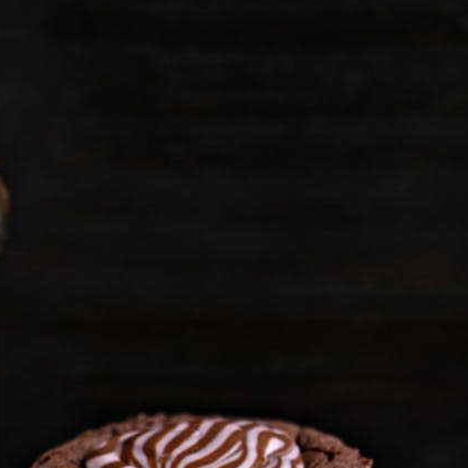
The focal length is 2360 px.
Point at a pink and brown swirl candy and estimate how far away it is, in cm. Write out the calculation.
Position in the image: (201, 461)
Endpoints: (87, 458), (302, 464)
Span in the image = √((302 − 87)² + (464 − 458)²) = 215 px
Actual span ≈ 3.9 cm
Depth = focal length × actual span / span in the image = 2360 × 3.9 / 215 = 42.8 cm
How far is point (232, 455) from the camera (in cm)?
43.1
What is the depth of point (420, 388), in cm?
54.5
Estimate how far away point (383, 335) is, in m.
0.541
